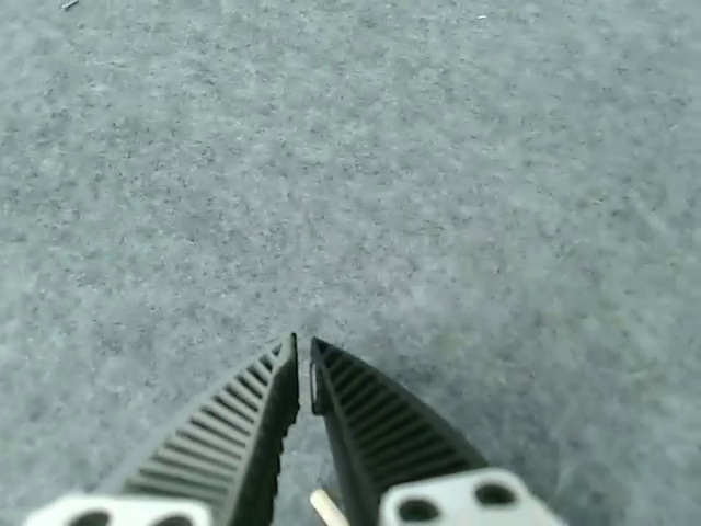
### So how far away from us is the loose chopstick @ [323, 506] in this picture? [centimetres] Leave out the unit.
15.0

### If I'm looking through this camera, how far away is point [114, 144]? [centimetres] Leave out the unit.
20.2

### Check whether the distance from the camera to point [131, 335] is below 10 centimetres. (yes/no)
No.

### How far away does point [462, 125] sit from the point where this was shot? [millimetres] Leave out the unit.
204

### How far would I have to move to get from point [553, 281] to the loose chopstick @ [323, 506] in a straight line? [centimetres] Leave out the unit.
10.9

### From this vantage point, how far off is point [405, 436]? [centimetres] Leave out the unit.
8.8

